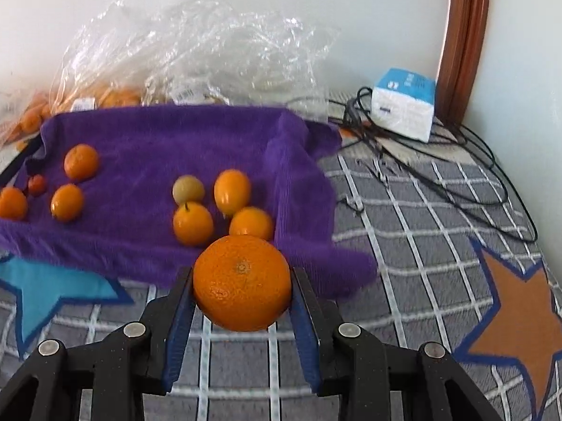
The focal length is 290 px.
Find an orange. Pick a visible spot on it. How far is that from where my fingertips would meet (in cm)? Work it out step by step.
Where the fingertips would meet: at (244, 281), depth ≈ 12.9 cm
Orange: at (242, 276), depth ≈ 10.1 cm
Forward = object depth − fingertip depth = 10.1 − 12.9 = -2.8 cm
Right of the fingertips ≈ -0.1 cm
Down from the fingertips ≈ -1.0 cm
Straight-line distance = √(forward² + right² + down²) = √((-2.8)² + (-0.1)² + (-1.0)²) = 3.0 cm
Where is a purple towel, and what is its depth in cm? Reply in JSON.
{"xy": [127, 140], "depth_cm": 34.0}
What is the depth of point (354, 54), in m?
0.426
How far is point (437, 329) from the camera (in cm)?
15.6
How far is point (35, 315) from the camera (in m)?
0.177
